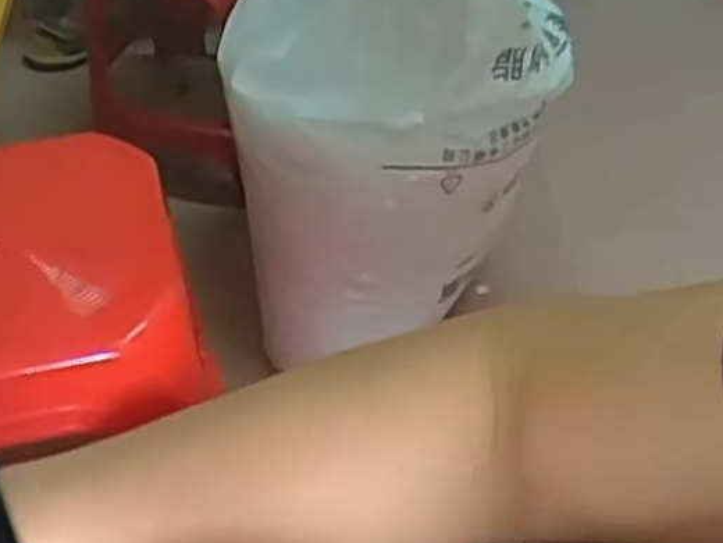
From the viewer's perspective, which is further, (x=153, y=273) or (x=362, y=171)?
(x=362, y=171)

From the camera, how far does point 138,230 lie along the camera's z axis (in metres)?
0.866

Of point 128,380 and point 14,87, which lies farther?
point 14,87

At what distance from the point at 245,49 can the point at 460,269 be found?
37.8 centimetres

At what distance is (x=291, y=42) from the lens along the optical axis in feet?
4.050

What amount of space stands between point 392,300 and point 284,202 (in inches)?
6.93

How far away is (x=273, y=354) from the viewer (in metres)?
1.305

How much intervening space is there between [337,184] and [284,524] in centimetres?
77.3

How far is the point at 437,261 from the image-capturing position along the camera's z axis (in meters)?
1.254

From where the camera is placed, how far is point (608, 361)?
341mm

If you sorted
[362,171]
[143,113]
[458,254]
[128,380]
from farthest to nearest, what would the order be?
[143,113]
[458,254]
[362,171]
[128,380]

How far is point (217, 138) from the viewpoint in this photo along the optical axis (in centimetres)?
153.4

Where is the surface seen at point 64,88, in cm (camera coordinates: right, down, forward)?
(-55.7, -34.1, 188.8)

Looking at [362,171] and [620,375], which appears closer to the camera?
[620,375]

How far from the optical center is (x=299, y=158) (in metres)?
1.130

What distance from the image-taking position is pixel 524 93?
1106 mm

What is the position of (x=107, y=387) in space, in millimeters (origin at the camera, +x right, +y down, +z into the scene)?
(-193, 87, 783)

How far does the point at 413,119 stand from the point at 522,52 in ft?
0.415

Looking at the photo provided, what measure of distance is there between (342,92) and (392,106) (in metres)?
0.061

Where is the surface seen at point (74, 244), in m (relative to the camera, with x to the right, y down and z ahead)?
(-0.248, -0.023, 0.880)

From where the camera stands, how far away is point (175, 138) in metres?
1.549

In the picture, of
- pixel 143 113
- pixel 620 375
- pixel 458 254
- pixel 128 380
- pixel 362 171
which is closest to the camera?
pixel 620 375

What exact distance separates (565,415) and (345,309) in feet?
2.915
